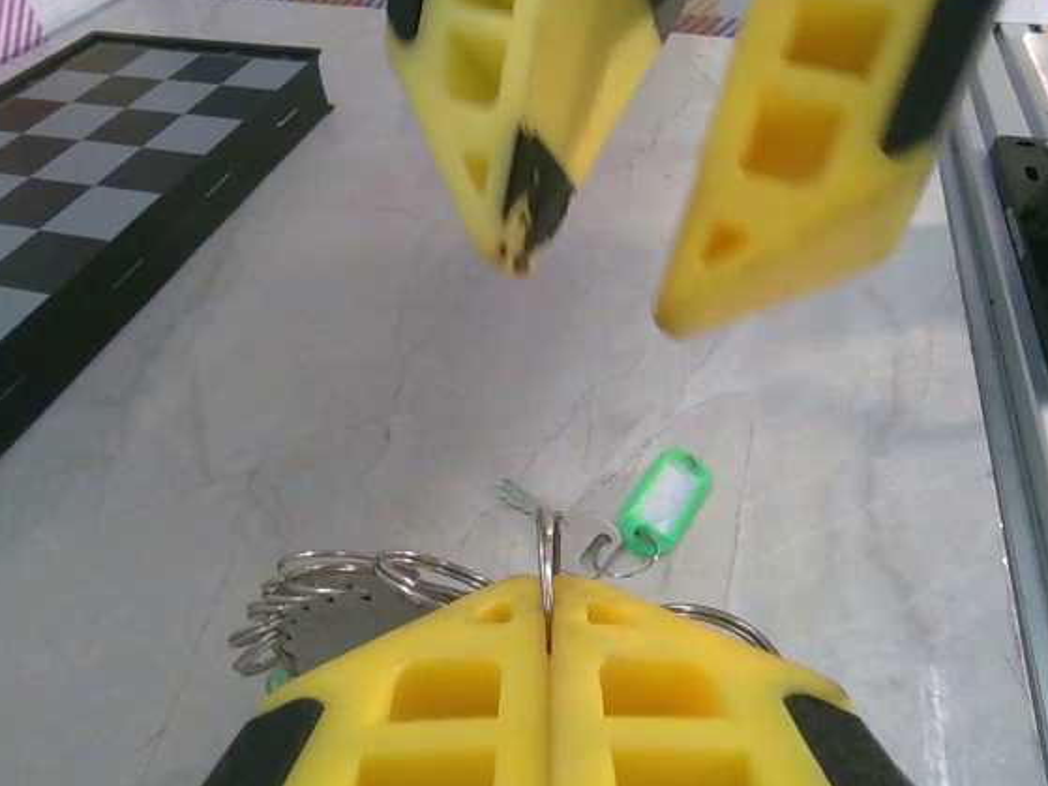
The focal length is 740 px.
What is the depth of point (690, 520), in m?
0.271
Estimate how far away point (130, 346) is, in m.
0.347
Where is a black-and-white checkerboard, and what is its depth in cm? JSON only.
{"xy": [60, 166], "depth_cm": 38.9}
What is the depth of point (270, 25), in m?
0.634
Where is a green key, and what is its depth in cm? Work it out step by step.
Location: (657, 516)
Opposite edges: (637, 486), (690, 521)
Size in pixels = sqrt((690 - 637)^2 + (521 - 486)^2) = 64 px
Real size: about 2.3 cm
Distance = focal length * real size / size in pixels = 740 * 2.3 / 64 = 26.6 cm
